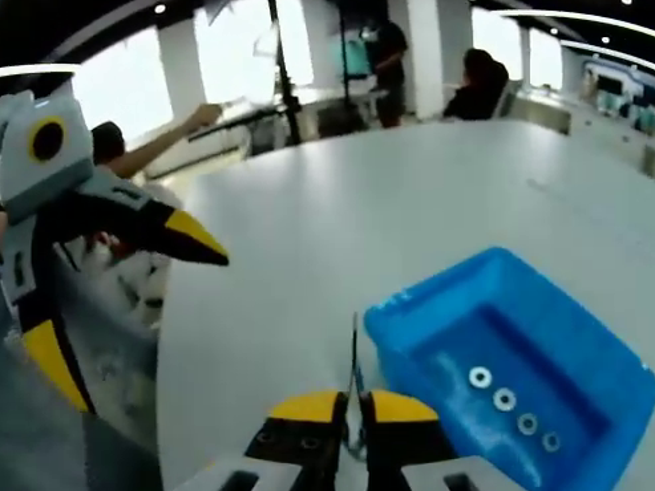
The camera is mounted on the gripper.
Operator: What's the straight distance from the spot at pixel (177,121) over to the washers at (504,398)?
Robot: Estimated: 426.6 centimeters.
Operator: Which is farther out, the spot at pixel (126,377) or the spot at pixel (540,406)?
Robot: The spot at pixel (126,377) lies farther out.
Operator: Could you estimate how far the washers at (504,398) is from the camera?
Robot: About 13.6 centimeters from the camera.
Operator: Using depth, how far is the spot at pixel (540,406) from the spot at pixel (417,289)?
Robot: Looks like 12.2 centimeters.
